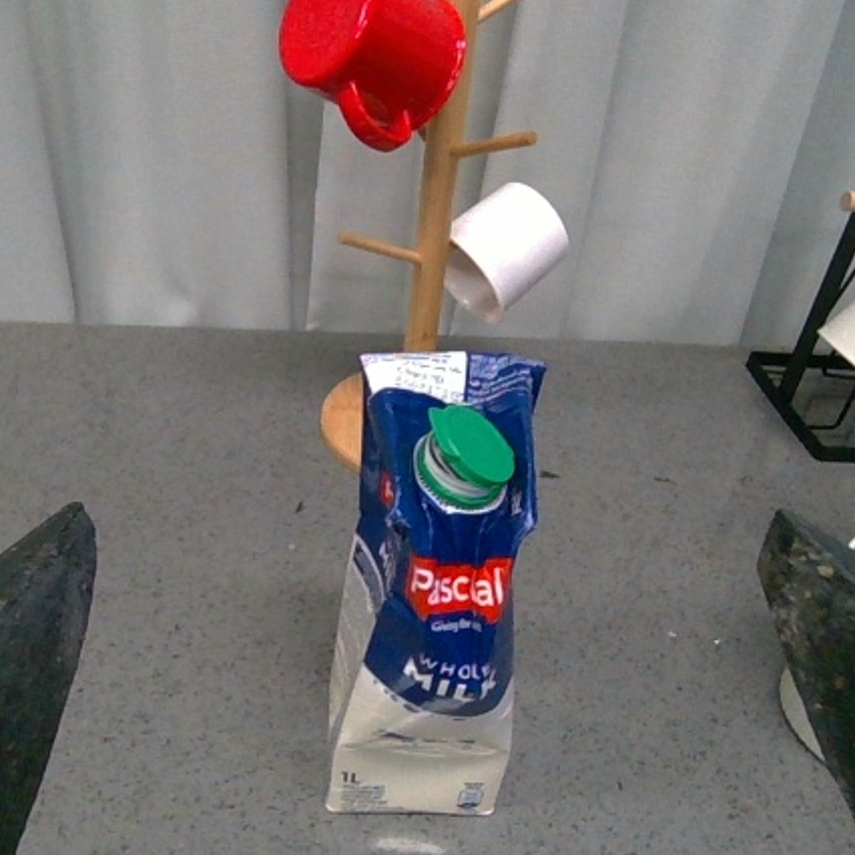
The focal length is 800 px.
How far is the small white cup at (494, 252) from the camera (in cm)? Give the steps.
Actual size ≈ 8.8 cm
Edges: (452, 296), (544, 201)
Apparent size = sqrt((544 - 452)^2 + (296 - 201)^2) = 132 px
Depth = focal length * actual size / apparent size = 800 * 8.8 / 132 = 53.3 cm
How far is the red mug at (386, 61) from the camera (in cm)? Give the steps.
Actual size ≈ 9.3 cm
Edges: (286, 10), (448, 93)
Apparent size = sqrt((448 - 286)^2 + (93 - 10)^2) = 182 px
Depth = focal length * actual size / apparent size = 800 * 9.3 / 182 = 40.9 cm
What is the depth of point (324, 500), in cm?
52.0
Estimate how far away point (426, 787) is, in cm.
33.6
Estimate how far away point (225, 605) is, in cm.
44.4
